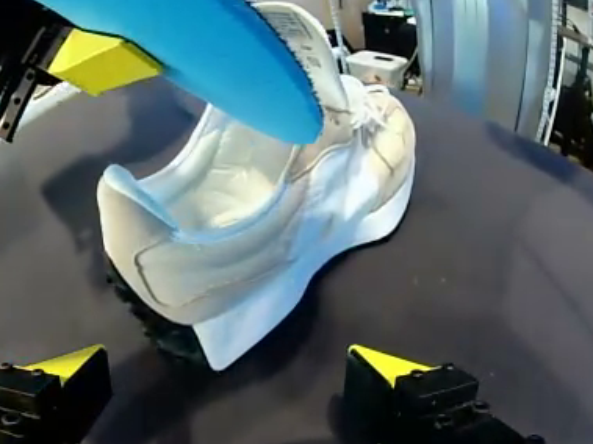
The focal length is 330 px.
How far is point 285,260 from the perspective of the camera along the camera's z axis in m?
0.176

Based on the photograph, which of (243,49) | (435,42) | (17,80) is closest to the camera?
(243,49)

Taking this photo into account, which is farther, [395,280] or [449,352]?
[395,280]

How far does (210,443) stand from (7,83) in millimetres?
229

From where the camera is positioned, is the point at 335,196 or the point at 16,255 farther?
the point at 16,255

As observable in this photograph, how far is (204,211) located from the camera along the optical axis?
8.21 inches

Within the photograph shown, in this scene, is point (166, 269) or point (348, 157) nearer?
point (166, 269)

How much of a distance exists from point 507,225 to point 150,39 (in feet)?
0.941

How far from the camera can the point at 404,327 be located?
0.195m

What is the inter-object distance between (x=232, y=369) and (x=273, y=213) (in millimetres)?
101

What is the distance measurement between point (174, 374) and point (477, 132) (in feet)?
1.322

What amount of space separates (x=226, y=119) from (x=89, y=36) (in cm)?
12.4

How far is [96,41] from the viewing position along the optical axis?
0.272 feet

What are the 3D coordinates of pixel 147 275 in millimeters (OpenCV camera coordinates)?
(-66, 24, 136)

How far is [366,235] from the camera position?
9.16 inches

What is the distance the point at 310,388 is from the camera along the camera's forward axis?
0.172m

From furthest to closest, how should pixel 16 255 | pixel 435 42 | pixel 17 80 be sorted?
pixel 435 42
pixel 16 255
pixel 17 80

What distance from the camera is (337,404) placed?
164 millimetres

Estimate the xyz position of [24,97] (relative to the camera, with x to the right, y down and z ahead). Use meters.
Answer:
(-0.142, -0.070, 0.124)

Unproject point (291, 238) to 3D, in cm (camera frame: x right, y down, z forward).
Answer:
(-0.2, 0.8, 16.8)

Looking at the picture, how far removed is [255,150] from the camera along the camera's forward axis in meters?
0.226

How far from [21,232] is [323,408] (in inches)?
15.52

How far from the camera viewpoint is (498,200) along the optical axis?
0.880ft
